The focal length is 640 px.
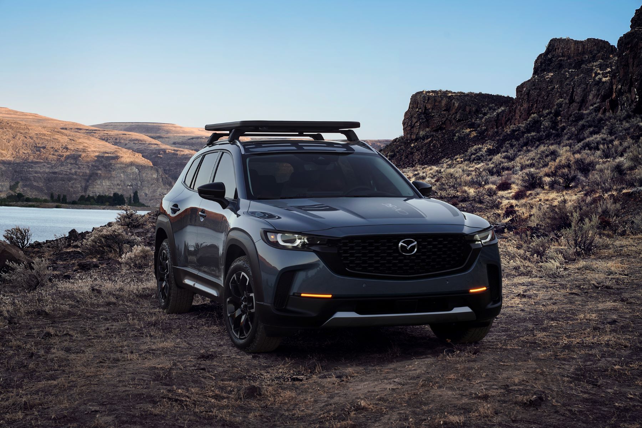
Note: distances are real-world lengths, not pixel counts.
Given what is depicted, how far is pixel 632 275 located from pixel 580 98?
121 feet

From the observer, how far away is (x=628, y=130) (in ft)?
98.9

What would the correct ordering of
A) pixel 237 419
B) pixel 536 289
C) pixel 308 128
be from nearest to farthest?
1. pixel 237 419
2. pixel 308 128
3. pixel 536 289

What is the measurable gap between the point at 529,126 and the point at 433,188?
20773 mm

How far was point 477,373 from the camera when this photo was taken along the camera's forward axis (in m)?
4.54

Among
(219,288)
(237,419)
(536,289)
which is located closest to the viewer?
(237,419)

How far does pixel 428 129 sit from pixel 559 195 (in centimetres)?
4261

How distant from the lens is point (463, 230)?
5242 millimetres

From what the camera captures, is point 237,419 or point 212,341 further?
point 212,341

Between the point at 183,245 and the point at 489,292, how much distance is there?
3.62 metres

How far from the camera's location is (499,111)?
5344 cm

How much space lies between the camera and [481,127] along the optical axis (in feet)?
183

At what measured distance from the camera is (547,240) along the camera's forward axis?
1274 centimetres

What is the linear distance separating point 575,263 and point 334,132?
17.5 feet

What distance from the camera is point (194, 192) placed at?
7.40m

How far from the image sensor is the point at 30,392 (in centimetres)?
440

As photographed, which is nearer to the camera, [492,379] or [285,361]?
[492,379]

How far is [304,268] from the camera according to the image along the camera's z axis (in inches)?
194

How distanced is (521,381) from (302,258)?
5.91 ft

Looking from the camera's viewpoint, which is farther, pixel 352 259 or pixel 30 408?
pixel 352 259

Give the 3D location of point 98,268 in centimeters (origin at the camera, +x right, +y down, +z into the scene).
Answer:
(-459, 112, 1319)

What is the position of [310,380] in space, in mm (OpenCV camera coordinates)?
(-76, 1246, 4801)

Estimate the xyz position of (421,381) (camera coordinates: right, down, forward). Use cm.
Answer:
(70, 115, 442)
